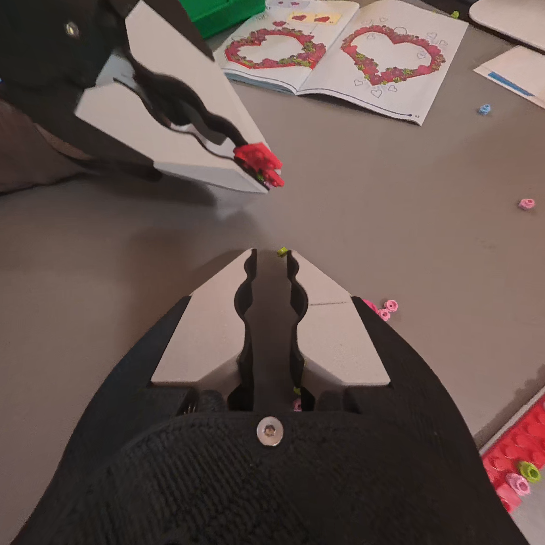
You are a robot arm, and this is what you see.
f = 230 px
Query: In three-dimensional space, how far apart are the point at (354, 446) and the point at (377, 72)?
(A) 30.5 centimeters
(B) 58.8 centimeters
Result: A
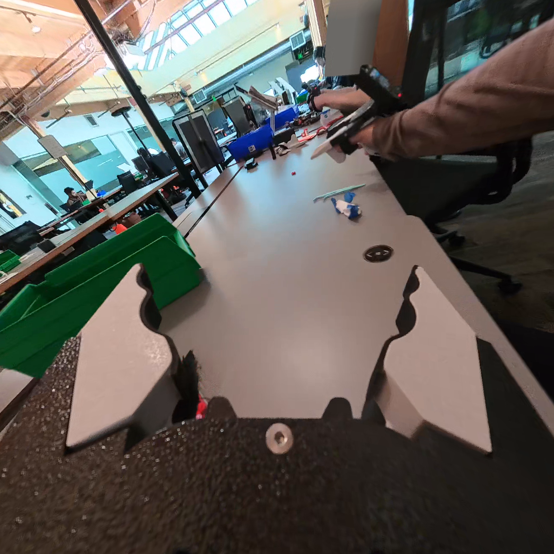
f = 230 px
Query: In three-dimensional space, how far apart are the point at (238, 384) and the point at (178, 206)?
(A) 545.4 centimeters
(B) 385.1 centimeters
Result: A
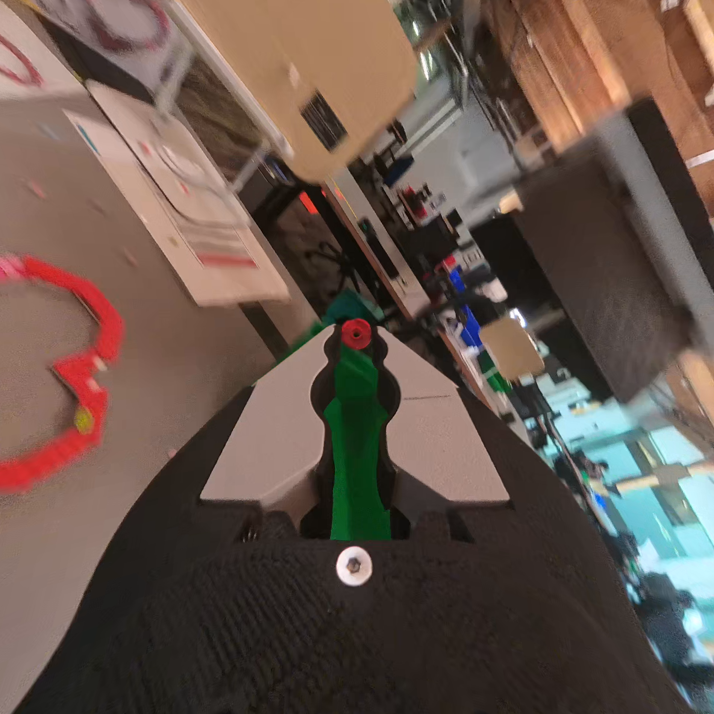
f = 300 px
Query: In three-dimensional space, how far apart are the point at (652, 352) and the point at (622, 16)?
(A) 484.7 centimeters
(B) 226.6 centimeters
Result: A
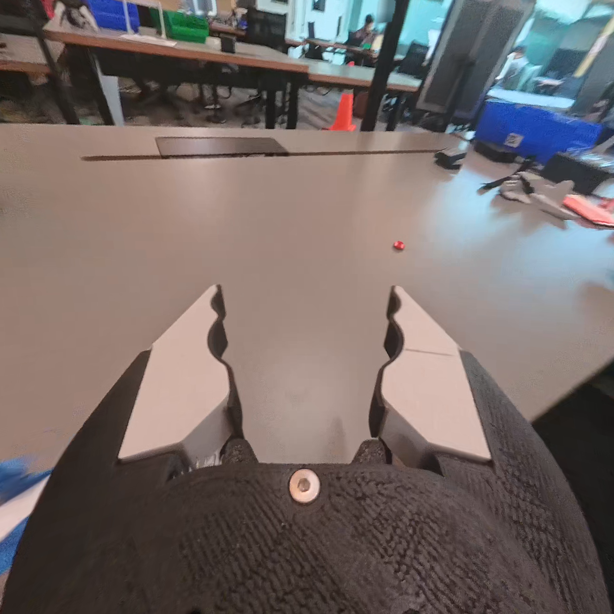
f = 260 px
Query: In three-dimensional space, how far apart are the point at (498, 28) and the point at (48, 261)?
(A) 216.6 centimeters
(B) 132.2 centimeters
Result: B
